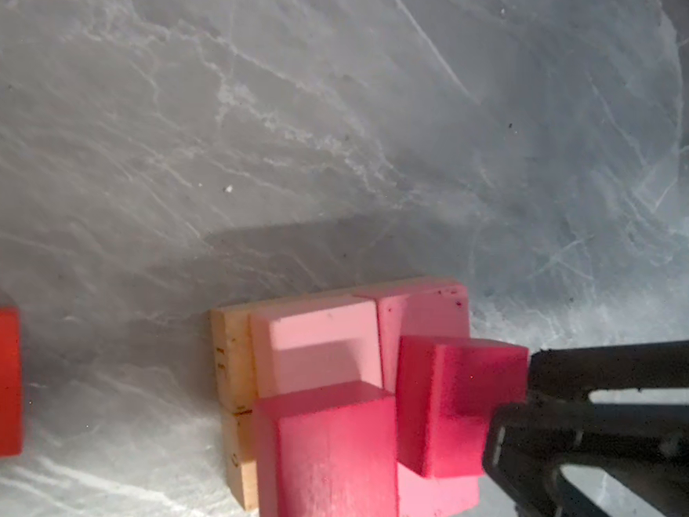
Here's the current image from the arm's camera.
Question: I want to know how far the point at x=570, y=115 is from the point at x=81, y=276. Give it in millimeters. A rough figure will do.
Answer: 180

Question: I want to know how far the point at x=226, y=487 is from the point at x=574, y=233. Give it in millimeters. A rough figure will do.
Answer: 155

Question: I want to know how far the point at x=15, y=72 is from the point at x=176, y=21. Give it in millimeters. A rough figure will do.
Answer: 42

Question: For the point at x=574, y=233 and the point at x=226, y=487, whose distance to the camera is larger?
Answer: point at x=574, y=233

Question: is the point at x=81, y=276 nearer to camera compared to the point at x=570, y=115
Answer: Yep.

